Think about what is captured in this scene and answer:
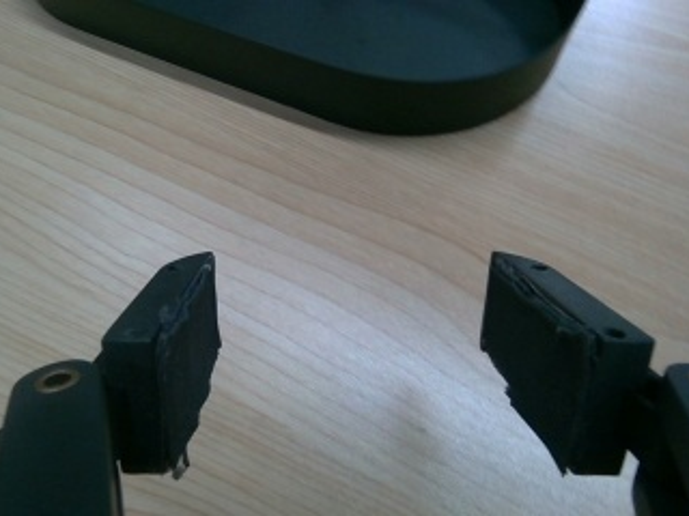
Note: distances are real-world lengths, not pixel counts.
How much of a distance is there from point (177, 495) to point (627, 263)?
0.169m

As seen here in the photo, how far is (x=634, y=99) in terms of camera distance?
21.0cm

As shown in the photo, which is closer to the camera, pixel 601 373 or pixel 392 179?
pixel 601 373

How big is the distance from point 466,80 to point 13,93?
0.654 feet

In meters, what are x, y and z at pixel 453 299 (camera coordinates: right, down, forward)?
(0.037, 0.014, 0.165)

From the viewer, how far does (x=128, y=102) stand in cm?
20.3

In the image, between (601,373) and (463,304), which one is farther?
(463,304)

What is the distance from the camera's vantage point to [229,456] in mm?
139

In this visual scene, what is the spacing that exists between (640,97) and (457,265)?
0.120 metres

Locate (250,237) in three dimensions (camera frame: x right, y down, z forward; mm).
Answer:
(-35, -8, 173)

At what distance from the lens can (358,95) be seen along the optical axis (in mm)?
182

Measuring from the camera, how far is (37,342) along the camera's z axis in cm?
15.2

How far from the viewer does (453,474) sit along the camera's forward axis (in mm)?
139

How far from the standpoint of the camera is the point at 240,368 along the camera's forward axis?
0.151m

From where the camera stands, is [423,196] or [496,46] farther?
[496,46]

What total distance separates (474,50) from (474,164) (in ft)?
0.215

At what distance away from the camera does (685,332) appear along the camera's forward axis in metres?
0.162
